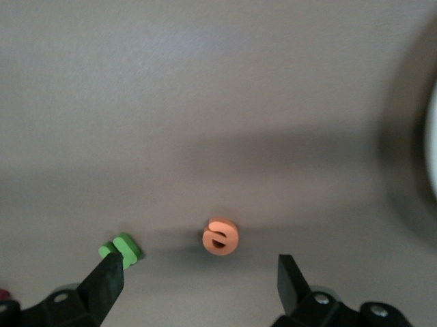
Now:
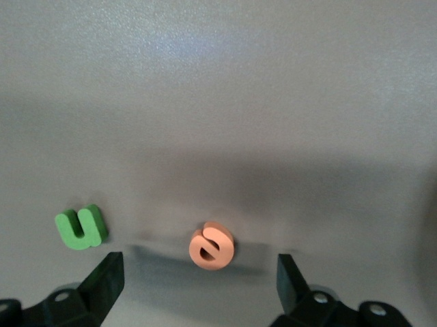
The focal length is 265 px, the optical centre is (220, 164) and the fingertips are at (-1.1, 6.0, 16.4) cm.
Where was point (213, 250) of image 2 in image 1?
[221, 239]
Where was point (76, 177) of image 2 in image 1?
[104, 216]
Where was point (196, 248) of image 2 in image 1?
[208, 241]
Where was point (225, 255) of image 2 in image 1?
[232, 241]
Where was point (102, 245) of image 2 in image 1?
[138, 261]
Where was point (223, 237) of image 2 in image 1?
[226, 227]
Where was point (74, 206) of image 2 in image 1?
[109, 238]
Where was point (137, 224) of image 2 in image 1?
[160, 236]
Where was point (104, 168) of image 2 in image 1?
[122, 203]
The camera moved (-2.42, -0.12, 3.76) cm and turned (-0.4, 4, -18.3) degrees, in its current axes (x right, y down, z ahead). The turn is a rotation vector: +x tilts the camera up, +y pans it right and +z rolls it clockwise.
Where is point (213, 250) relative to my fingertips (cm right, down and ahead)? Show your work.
Same point in image 1: (221, 239)
Lens distortion: small
With the camera's turn undone = (221, 239) rotated by (0.4, -4, 18.3) degrees = (179, 231)
Shift in x = 179 - 213 = -34 px
Pixels from centre = 179 - 220 = -41 px
Depth = (focal length × move right - pixels from centre × move ahead) / shift = (265 × (-2.42) - (-41) × 3.76) / (-34) = (-641.3 - (-154.16)) / (-34) = -487.14 / (-34) = 14.3 cm
Right of the camera = (x - centre x) × depth / focal length = (213 - 220) × 14.3 / 265 = -0.4 cm
Down from the camera = (y - centre y) × depth / focal length = (250 - 164) × 14.3 / 265 = 4.6 cm
Offset = (right, down, depth) - fingertips = (-0.4, 4.6, 14.3) - (-1.1, 6.0, 16.4) = (0.7, -1.4, -2.1) cm
Between the fingers? maybe
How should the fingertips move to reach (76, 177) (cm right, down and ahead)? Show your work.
Same point in image 1: (104, 216)
Lens distortion: small
With the camera's turn undone = (104, 216) rotated by (0.4, -4, 18.3) degrees = (71, 173)
Shift in x = 71 - 76 = -5 px, too small to triangulate
Depth by eye ≈ 15.2 cm
Right of the camera = (x - centre x) × depth / focal length = (76 - 220) × 15.2 / 265 = -8.3 cm
Down from the camera = (y - centre y) × depth / focal length = (177 - 164) × 15.2 / 265 = 0.7 cm
Offset = (right, down, depth) - fingertips = (-8.3, 0.7, 15.2) - (-1.1, 6.0, 16.4) = (-7.2, -5.3, -1.2) cm
Between the fingers? no
